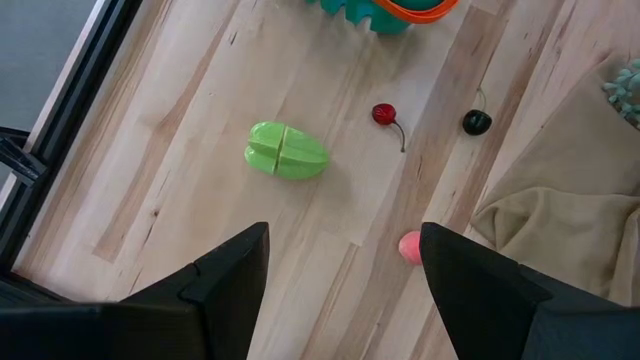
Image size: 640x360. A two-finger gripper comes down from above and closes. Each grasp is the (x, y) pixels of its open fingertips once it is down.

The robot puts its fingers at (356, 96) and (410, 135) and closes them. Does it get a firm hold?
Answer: Yes

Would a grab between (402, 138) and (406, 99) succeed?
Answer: No

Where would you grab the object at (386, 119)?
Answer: [[380, 135], [385, 96]]

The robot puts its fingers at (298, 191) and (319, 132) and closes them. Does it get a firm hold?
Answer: Yes

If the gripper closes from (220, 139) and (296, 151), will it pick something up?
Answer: No

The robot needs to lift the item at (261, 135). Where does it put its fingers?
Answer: [[276, 187], [302, 124]]

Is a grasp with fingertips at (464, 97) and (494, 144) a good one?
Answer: Yes

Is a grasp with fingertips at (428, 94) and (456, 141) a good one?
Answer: No

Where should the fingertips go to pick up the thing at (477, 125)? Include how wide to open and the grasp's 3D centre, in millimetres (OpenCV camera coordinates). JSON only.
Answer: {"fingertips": [[462, 103], [484, 146]], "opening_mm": 48, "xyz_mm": [152, -58, 324]}

